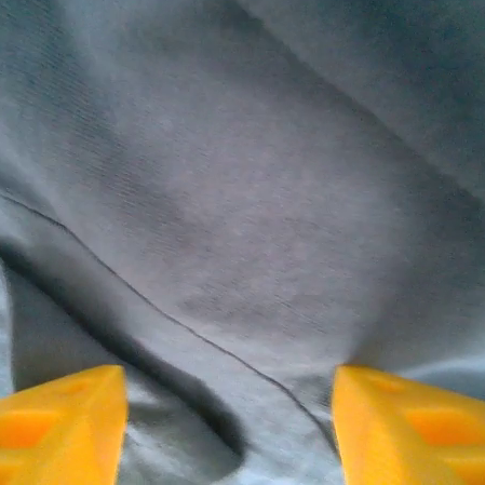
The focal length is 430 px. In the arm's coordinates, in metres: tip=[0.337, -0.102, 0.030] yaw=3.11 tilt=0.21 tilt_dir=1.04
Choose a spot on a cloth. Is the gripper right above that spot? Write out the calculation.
Cloth: at (229, 183)
Where the gripper would land: (231, 358)
Gap right in the image ≈ -0.001 m
Gap up in the image ≈ 0.045 m
Image right, in the arm's axes = (cos(yaw), sin(yaw)) = (cos(3.11), sin(3.11)) = (-1.000, 0.032)
Image up, in the arm's axes = (-sin(yaw), cos(yaw)) = (-0.032, -1.000)
Move = gap right × image right + gap up × image up = -0.001 × (-1.000, 0.032) + 0.045 × (-0.032, -1.000) = (0.000, -0.045) m
New position = tip + move = (0.337, -0.102) + (0.000, -0.045) = (0.337, -0.147) m
Length of the move = √(0.000² + (-0.045)²) = 0.045 m
Lined up (within 0.02 m)? 0.045 ≥ 0.02, so no
